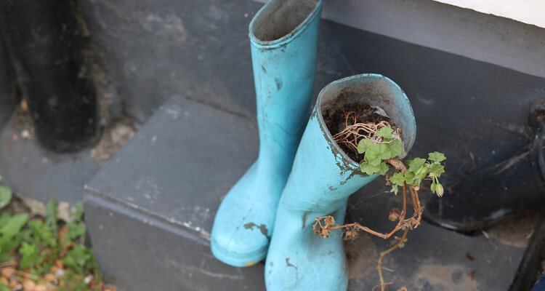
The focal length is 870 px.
In reality, the boot opening at (364, 112) is 11.6 centimetres wide.
Along the camera's viewing axis, the boot opening at (364, 112) is 118.2 centimetres out.
Taking depth into account, the boot opening at (364, 112) and the green plant at (392, 152) are 10.2 centimetres apart.
